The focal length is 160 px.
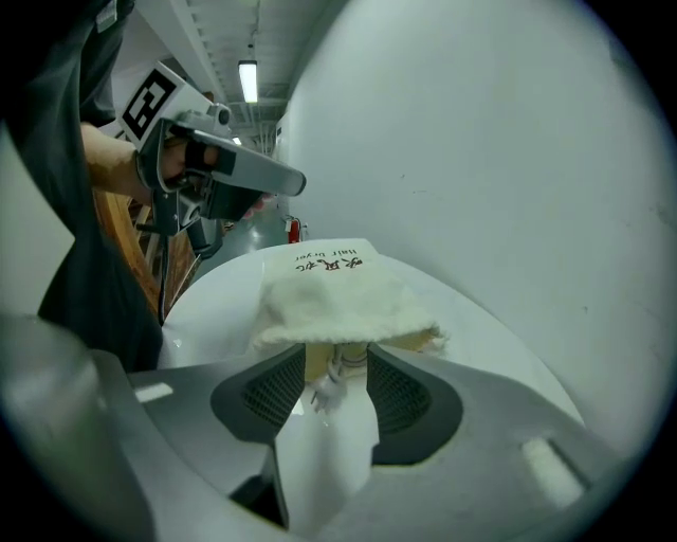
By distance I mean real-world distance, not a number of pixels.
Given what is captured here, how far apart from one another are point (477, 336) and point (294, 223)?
6.152 feet

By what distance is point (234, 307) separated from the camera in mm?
243

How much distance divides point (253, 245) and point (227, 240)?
557 mm

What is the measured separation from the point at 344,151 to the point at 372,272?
0.717m

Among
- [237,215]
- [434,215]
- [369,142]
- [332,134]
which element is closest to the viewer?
[237,215]

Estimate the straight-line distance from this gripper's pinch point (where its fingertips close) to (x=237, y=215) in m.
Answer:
0.167

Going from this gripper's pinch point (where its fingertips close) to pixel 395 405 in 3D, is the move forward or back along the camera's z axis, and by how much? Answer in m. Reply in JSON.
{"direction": "back", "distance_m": 0.033}

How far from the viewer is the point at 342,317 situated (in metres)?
0.166

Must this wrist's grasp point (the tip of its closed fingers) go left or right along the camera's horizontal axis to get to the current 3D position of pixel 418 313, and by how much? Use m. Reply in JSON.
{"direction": "right", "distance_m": 0.105}

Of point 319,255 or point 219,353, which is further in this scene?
point 319,255

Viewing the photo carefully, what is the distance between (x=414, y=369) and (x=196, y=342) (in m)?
0.277

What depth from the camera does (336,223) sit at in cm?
88.9

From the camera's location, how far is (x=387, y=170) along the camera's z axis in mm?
455

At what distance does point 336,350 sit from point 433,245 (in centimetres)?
35.0

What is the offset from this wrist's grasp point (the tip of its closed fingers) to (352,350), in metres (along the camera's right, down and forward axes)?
(0.025, 0.041, 0.062)

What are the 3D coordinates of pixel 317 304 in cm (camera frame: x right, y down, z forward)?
(-2.2, 4.1, 17.9)

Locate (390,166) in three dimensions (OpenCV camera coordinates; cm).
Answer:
(16.7, -31.8, 43.6)

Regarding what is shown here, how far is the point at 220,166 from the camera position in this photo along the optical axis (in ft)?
0.298

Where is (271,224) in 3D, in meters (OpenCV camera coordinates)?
(-1.223, -0.806, 2.784)

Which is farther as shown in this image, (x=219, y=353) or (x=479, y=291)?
(x=479, y=291)

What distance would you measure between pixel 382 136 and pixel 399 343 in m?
0.591

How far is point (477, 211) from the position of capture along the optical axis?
0.809ft

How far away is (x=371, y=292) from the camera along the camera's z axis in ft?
0.654

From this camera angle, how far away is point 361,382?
0.522ft

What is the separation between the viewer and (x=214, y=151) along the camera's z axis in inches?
3.26

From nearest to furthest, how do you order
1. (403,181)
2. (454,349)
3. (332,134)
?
1. (454,349)
2. (403,181)
3. (332,134)

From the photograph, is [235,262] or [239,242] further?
[239,242]
